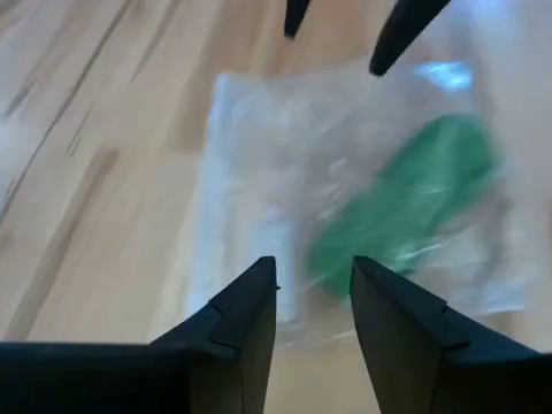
From the camera's viewpoint, is the surface at column 108, row 300 closer in than the surface at column 77, row 44?
Yes
The surface at column 22, row 153 vs the surface at column 102, row 308, which is nearer the lens? Reply in plain English.
The surface at column 102, row 308, by the look of it.
Is the surface at column 83, row 304 in excess of 0.5 m from the lens?
No
Can you tell how far the surface at column 265, row 83 is from the camera? Roughly is fine. Answer in a sentence.
It's about 0.27 m away.
The surface at column 275, row 386 is how far from the camera? Roughly is fine. Tell me briefly.
0.17 m from the camera.
What is the Euclidean distance between the surface at column 77, row 44 and the surface at column 102, row 308? Roughly is fine. Tell me briefly.
About 0.23 m apart.
